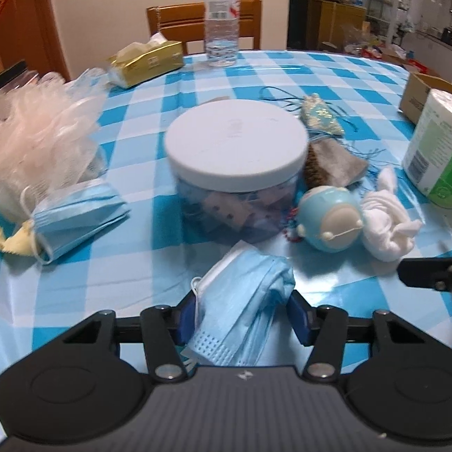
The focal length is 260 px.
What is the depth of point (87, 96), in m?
0.20
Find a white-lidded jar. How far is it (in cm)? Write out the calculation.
Pixel: (237, 154)
Endpoints: (172, 171), (300, 171)
Size in pixels = 300 - 172 = 128 px
Physical size ≈ 7.8 cm
Distance from the camera = focal length · physical size / size in pixels = 260 · 7.8 / 128 = 15.8 cm
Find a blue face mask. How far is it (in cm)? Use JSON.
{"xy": [74, 212], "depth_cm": 17.2}
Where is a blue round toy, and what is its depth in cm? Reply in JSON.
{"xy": [330, 218], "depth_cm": 15.6}
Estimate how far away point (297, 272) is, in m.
0.18
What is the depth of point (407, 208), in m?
0.22
